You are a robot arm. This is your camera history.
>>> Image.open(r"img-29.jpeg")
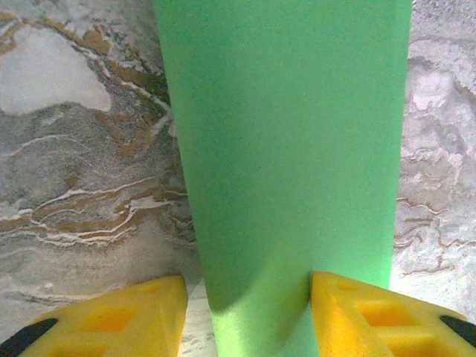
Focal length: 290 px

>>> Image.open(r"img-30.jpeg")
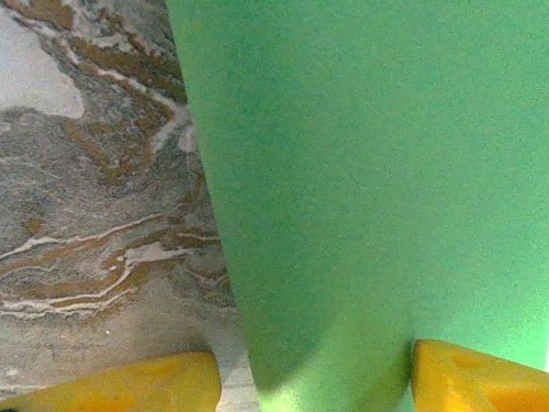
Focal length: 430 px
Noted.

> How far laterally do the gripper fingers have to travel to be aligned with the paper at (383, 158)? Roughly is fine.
15 millimeters to the right.
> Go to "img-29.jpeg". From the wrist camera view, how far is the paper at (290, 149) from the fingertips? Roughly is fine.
Roughly 46 millimeters.
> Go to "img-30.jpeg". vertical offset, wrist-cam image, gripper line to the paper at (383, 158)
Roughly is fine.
43 millimeters up.
